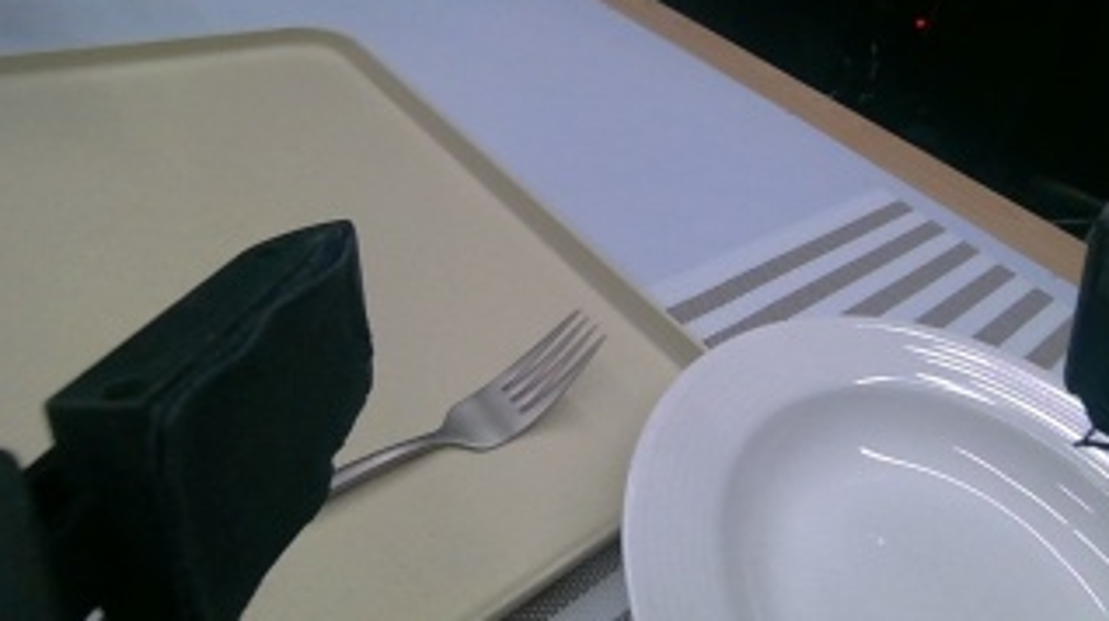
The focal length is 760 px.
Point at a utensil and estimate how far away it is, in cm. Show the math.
Location: (507, 402)
Edge pixels: (458, 401), (490, 448)
Apparent size = sqrt((490 - 458)^2 + (448 - 401)^2) = 57 px
Real size: about 2.1 cm
Depth = focal length * real size / apparent size = 760 * 2.1 / 57 = 28.0 cm
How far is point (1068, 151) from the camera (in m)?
1.70
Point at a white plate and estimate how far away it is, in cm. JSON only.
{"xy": [866, 483], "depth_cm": 26.2}
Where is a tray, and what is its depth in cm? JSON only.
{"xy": [113, 162], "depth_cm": 34.2}
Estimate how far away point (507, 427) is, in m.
0.26
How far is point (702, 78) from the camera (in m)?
0.56
